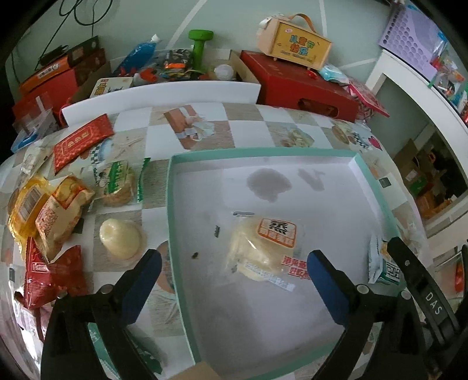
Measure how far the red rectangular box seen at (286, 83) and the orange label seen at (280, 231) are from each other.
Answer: 0.365 m.
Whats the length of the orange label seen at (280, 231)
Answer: 0.029 m.
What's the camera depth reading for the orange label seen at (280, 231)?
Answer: 0.128 m.
